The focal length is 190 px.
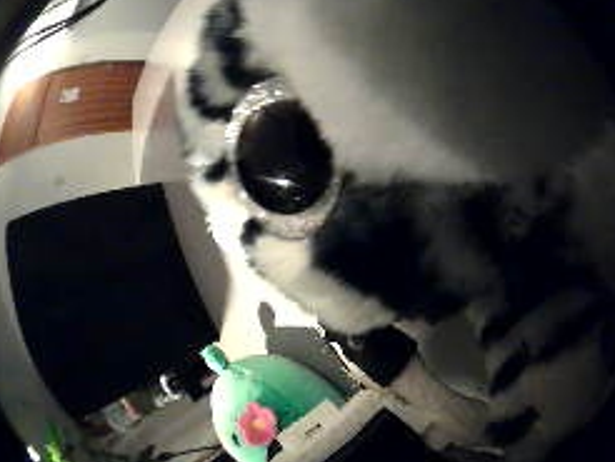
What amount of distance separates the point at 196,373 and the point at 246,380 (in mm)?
1193

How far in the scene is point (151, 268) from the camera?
0.670 feet

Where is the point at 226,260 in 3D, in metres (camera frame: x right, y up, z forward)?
(-0.077, -0.028, 0.169)

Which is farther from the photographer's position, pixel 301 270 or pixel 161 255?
pixel 161 255

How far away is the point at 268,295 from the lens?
0.142 m

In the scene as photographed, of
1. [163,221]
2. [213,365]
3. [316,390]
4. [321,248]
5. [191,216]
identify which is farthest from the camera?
[163,221]

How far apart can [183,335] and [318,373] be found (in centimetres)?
19.8

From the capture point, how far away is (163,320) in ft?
0.636

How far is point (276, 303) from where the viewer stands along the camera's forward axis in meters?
0.139

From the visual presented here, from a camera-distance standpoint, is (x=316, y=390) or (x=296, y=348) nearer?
(x=316, y=390)

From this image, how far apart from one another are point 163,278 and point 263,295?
0.580 feet

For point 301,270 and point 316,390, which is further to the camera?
point 316,390

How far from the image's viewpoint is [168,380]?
0.629 m

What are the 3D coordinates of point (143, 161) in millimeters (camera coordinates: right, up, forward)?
(-367, 162, 320)

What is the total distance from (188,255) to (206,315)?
0.305 ft

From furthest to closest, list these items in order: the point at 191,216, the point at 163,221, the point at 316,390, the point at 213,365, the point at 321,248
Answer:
the point at 163,221 > the point at 191,216 > the point at 213,365 > the point at 316,390 > the point at 321,248

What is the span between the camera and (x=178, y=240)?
0.246 meters

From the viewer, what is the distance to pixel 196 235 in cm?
20.0

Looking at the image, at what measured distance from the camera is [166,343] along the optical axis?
0.185 m

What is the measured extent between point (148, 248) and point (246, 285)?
174 mm

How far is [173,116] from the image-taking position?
183 mm

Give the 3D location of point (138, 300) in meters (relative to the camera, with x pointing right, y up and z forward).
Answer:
(-0.218, -0.089, 0.178)

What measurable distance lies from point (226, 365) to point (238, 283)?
75mm
